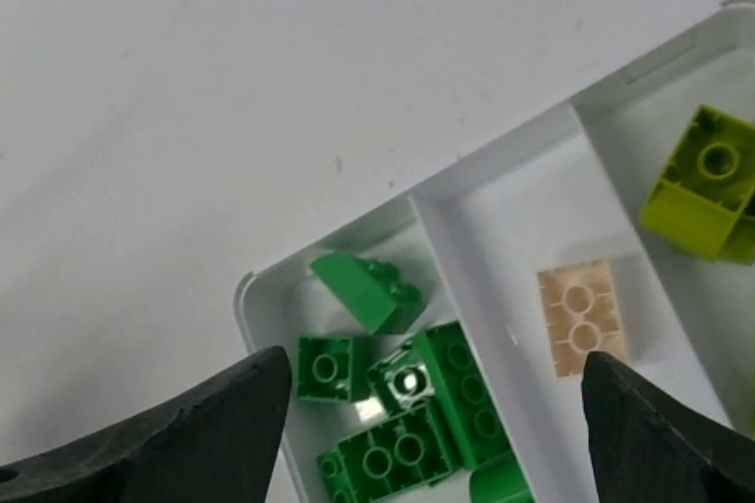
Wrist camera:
[request] Viewed in portrait after an anticlockwise quarter-turn, does the shallow white rectangular plastic tray at pixel (551, 195) lie toward the bottom or top?
Options: top | bottom
[reply] top
[request] If the shallow white rectangular plastic tray at pixel (551, 195) were slid sideways to the farther side edge of the photo, which edge would it reach, right or left?
Options: right | left
[reply] left
